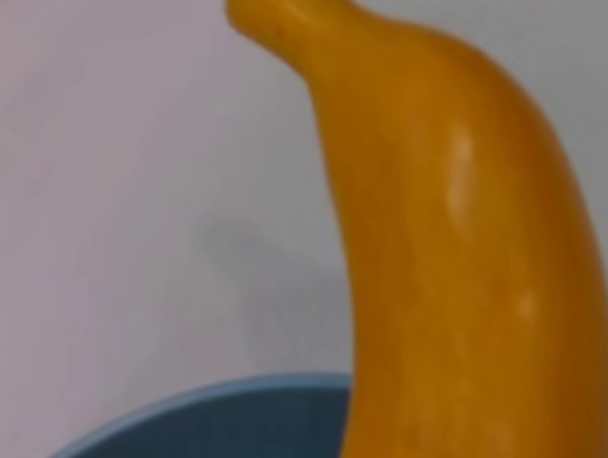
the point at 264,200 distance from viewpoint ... 32.8 centimetres
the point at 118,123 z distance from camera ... 36.7 centimetres
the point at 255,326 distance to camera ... 30.3 centimetres
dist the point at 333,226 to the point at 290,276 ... 1.9 centimetres
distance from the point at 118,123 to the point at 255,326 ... 9.8 centimetres
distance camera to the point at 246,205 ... 32.9 centimetres
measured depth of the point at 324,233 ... 31.4 centimetres
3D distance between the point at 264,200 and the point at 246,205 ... 0.6 centimetres
